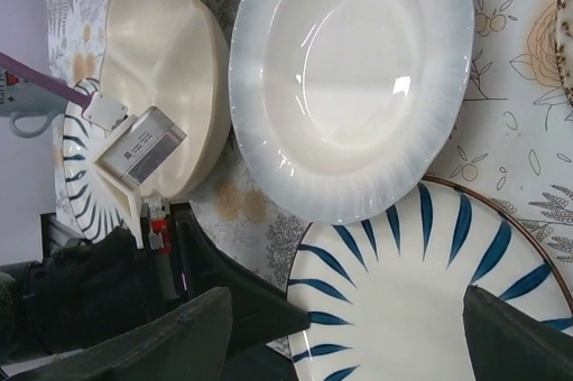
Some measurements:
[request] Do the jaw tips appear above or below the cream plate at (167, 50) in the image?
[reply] below
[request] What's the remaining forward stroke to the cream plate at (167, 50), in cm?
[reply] 26.9
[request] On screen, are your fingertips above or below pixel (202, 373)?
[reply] above
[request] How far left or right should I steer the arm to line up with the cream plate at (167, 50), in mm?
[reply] 151 to the left
